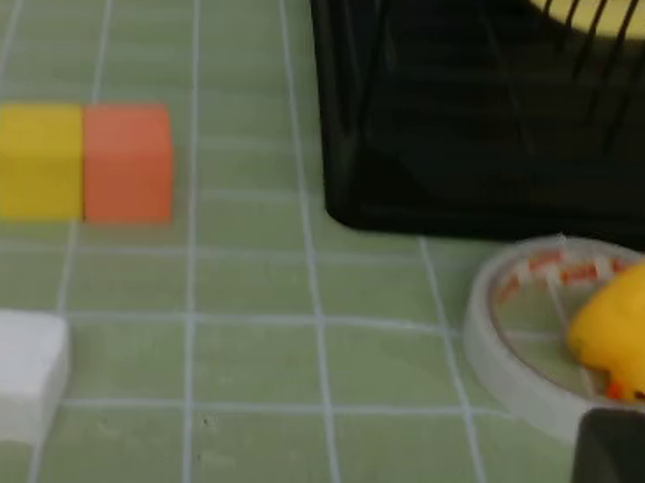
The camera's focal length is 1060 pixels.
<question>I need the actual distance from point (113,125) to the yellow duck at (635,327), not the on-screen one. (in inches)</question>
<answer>About 8.6 inches.</answer>
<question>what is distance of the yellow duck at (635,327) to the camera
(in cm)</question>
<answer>Looks like 38.5 centimeters.</answer>
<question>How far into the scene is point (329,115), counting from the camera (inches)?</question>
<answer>Looks like 19.7 inches.</answer>
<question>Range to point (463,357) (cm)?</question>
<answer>Point (463,357) sits about 40.7 centimeters away.</answer>
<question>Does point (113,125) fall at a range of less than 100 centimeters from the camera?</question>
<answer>yes</answer>
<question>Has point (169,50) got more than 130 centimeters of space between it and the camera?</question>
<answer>no</answer>
